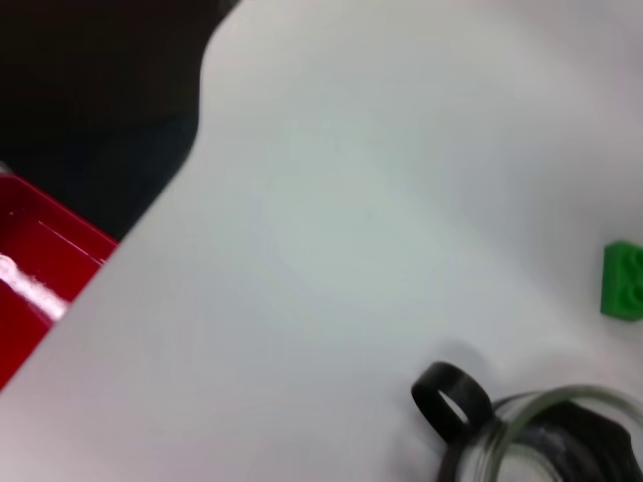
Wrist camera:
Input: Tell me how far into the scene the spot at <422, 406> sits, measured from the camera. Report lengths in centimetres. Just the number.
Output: 22.1
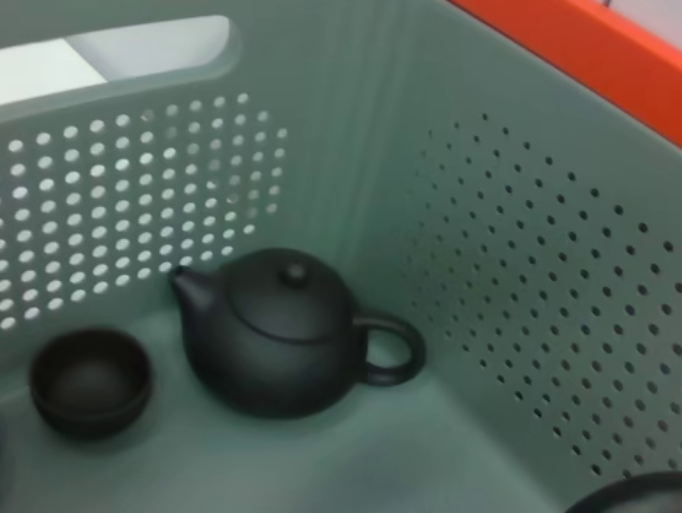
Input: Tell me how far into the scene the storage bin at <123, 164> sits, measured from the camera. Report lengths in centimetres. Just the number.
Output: 34.0
